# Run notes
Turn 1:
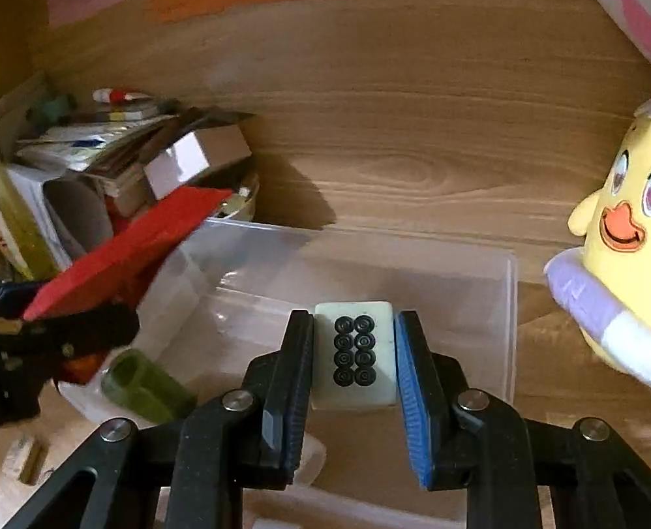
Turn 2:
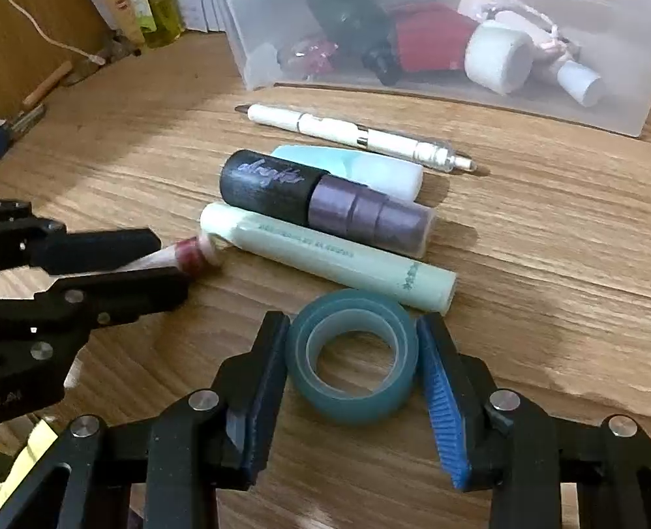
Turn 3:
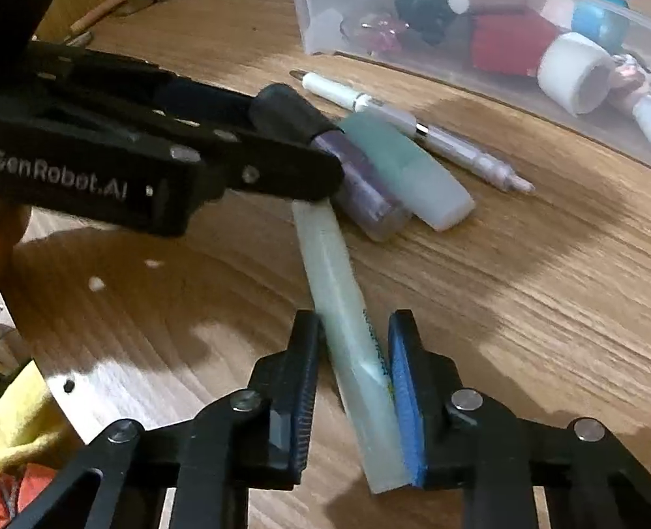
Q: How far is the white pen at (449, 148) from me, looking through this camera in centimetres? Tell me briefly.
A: 16 cm from the camera.
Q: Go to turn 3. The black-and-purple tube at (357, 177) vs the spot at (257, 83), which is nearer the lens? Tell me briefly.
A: The black-and-purple tube at (357, 177) sits closer.
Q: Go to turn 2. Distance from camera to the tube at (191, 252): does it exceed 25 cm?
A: no
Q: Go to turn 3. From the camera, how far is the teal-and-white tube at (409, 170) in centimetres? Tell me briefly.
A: Estimated at 15 cm.
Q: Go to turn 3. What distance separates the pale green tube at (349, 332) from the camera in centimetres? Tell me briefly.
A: It's roughly 12 cm from the lens.
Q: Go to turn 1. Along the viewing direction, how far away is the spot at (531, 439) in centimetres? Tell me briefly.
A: It's about 7 cm away.
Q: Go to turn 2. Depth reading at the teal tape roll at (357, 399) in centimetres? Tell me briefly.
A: It's about 10 cm away.
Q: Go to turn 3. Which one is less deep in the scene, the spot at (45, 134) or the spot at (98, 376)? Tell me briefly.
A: The spot at (45, 134) is nearer the lens.
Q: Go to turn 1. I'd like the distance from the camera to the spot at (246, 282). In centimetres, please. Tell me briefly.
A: Depth: 32 cm.
